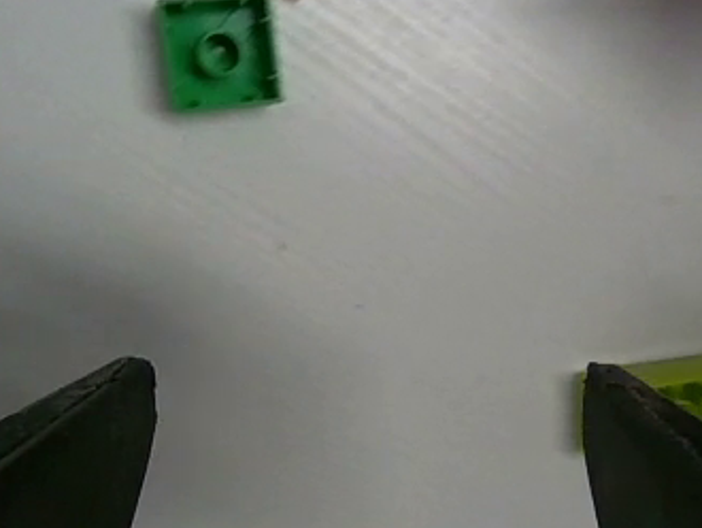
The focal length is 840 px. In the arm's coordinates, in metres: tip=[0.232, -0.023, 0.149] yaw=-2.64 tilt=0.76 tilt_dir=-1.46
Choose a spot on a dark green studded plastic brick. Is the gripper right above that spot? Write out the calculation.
Dark green studded plastic brick: at (220, 45)
Spot straight below the gripper: (241, 264)
Gap right in the picture ≈ -0.007 m
Gap up in the picture ≈ 0.068 m
Picture right, in the arm's axes = (cos(yaw), sin(yaw)) = (cos(-2.64), sin(-2.64)) = (-0.877, -0.481)
Picture up, in the arm's axes = (-sin(yaw), cos(yaw)) = (0.481, -0.877)
Move = gap right · picture right + gap up · picture up = -0.007 · (-0.877, -0.481) + 0.068 · (0.481, -0.877) = (0.039, -0.056) m
Goal = tip + move = (0.232, -0.023) + (0.039, -0.056) = (0.271, -0.079) m
Distance to move = √(0.039² + (-0.056)²) = 0.068 m
Lined up (within 0.02 m)? 0.068 ≥ 0.02, so no
